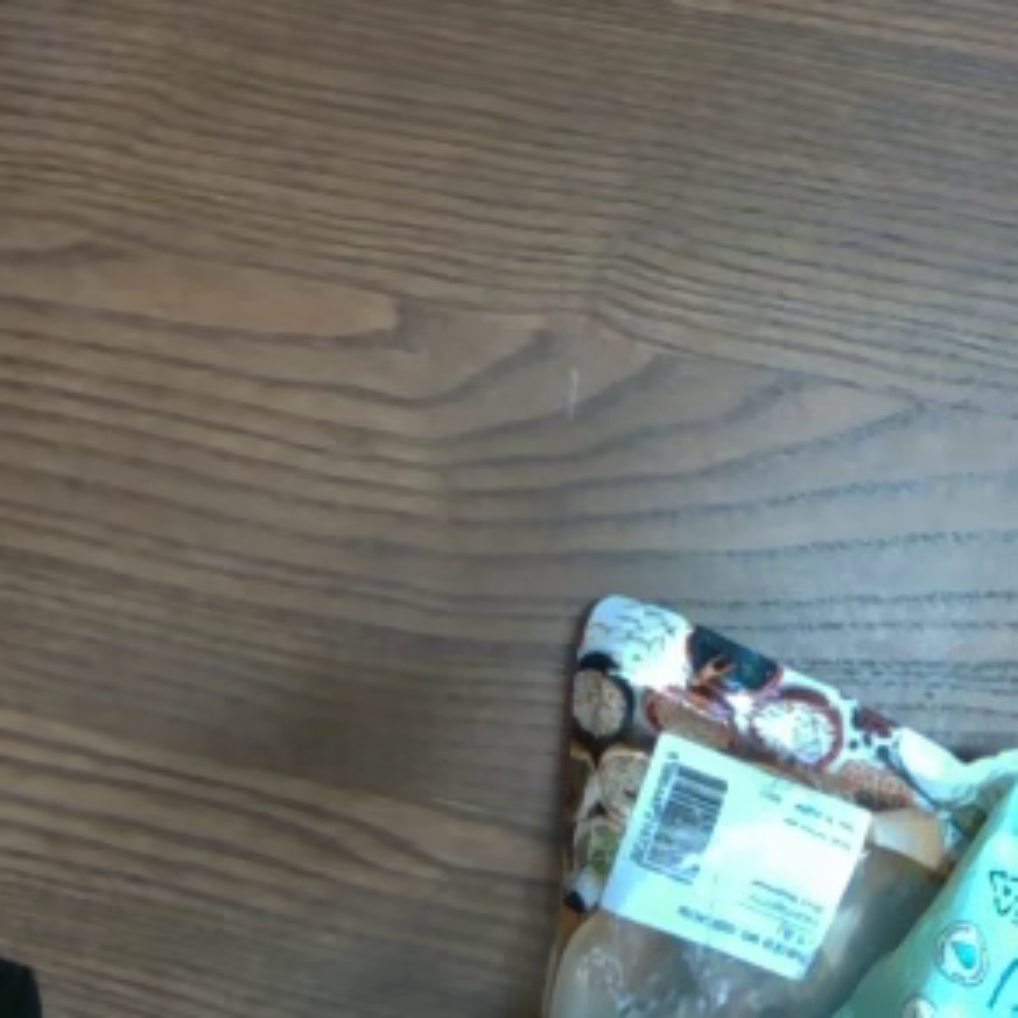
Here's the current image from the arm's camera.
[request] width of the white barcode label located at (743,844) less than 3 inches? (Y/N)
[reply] Y
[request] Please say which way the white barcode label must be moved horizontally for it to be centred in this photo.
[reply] left
